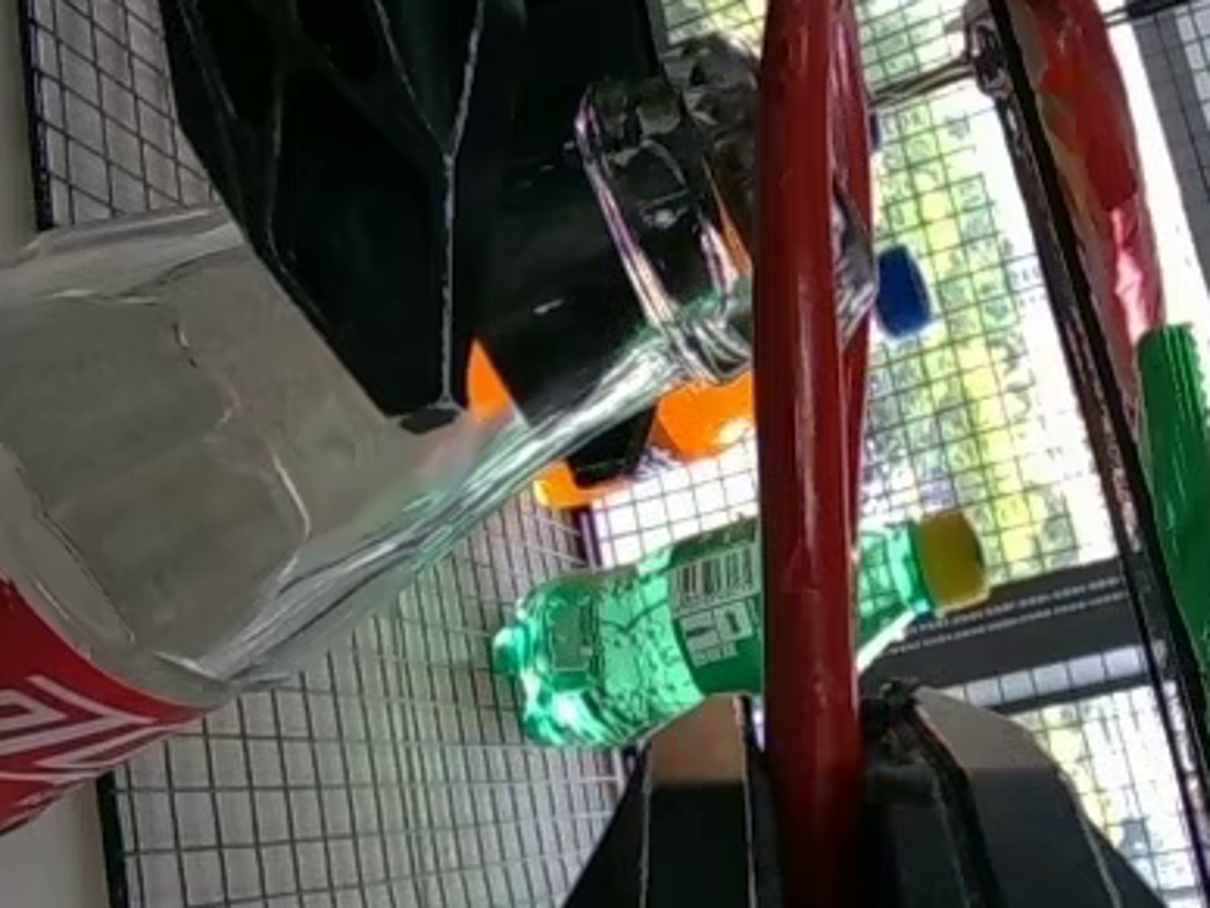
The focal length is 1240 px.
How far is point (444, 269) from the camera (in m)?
0.091
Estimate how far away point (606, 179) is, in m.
0.109
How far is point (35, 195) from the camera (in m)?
0.259
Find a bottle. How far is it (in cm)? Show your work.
Location: (48, 500)
Edge pixels: (145, 220), (301, 662)
Span in pixels = sqrt((301 - 145)^2 + (662 - 220)^2) = 469 px
Physical span: about 4.7 cm
Distance from the camera = focal length * physical span / span in pixels = 1240 * 4.7 / 469 = 12.4 cm
